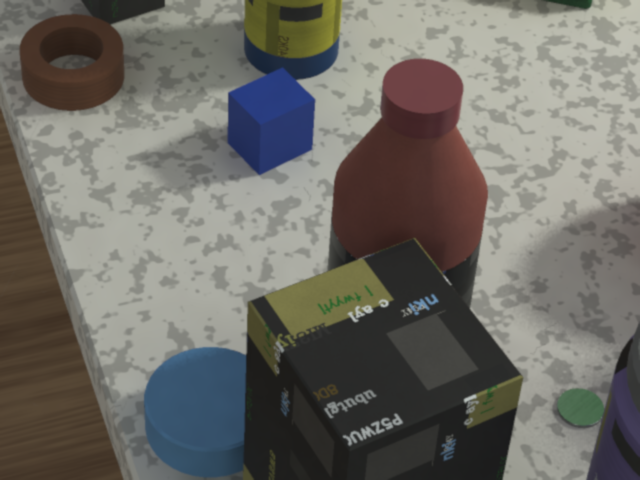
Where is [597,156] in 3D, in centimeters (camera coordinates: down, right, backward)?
(-4.1, 13.8, -91.3)

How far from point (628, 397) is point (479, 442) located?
5.8 centimetres

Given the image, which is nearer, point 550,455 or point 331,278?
point 331,278

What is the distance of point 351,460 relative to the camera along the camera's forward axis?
62.9 centimetres

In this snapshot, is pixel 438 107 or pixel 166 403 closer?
pixel 438 107

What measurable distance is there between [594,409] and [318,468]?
187 millimetres

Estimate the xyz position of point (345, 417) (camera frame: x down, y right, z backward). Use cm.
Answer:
(6.1, 0.9, -63.3)

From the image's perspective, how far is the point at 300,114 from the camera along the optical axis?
34.73 inches

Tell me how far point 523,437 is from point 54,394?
3.389 ft

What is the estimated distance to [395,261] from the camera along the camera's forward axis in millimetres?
684

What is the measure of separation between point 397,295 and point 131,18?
0.350m

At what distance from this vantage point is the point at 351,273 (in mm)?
678

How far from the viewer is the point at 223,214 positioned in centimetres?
87.4

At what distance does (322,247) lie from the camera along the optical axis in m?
0.863

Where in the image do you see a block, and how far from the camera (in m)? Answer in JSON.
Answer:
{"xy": [270, 121], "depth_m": 0.871}

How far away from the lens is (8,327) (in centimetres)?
181.9

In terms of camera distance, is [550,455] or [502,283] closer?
[550,455]

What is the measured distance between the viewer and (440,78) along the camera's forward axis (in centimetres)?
68.1
